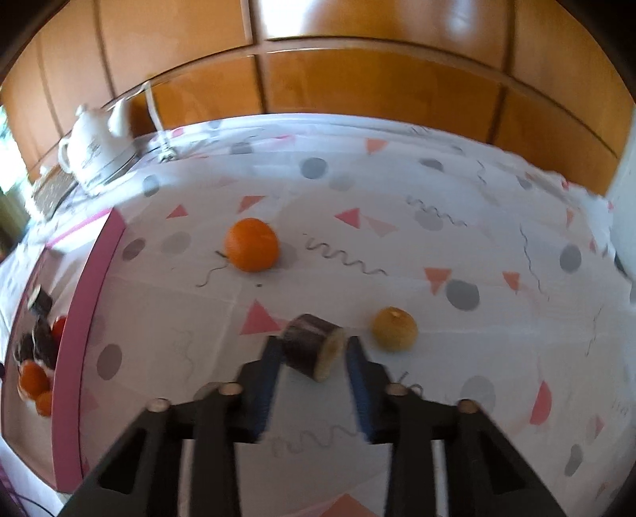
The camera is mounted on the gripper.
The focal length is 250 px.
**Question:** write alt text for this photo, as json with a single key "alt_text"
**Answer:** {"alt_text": "wrist camera view of a dark two-fingered gripper over a white patterned tablecloth, with an orange, a smaller yellowish round item and a dark cylindrical piece with a pale cut end, plus a pink-edged tray and a white teapot-shaped kettle to the left"}

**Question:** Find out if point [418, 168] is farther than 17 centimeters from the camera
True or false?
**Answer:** True

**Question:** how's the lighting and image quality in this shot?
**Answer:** it's fairly clear but a bit soft, with dim indoor light and a bright patch at the left edge.

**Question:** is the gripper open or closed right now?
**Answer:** at least partly open

